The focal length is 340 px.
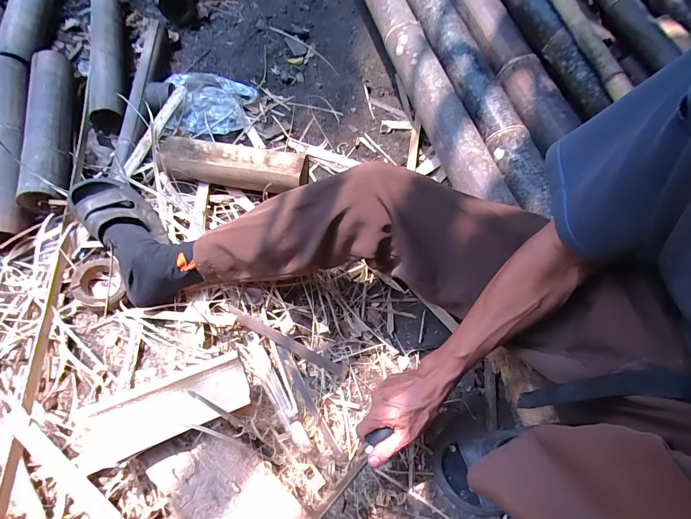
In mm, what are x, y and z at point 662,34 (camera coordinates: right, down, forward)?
(756, -537, 824)

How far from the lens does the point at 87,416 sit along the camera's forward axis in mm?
479

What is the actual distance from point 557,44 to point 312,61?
1.902ft

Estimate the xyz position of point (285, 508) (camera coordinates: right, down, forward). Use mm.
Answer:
(-84, 348, 482)

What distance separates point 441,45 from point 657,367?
0.744m

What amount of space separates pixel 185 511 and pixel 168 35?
1.046 m

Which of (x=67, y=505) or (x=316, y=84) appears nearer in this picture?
(x=67, y=505)

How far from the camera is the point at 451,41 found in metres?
0.759

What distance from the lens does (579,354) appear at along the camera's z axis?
398 mm

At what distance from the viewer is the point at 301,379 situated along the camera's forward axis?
22.97 inches

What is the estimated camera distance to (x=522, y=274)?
39.0cm

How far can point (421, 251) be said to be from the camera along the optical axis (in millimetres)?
441

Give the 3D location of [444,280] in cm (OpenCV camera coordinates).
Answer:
(13.1, 2.7, 45.4)

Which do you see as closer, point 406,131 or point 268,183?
point 268,183

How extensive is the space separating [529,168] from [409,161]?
0.255m

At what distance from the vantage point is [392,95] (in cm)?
88.5

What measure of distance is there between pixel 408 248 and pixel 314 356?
0.906ft

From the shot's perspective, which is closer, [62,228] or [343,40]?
[62,228]

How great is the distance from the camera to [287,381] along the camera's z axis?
57.1 cm

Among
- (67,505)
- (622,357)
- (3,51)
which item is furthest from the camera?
(3,51)

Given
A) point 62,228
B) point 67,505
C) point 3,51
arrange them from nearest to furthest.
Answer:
point 67,505 → point 62,228 → point 3,51

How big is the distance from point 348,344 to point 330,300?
87 mm

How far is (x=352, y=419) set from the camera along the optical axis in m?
0.578
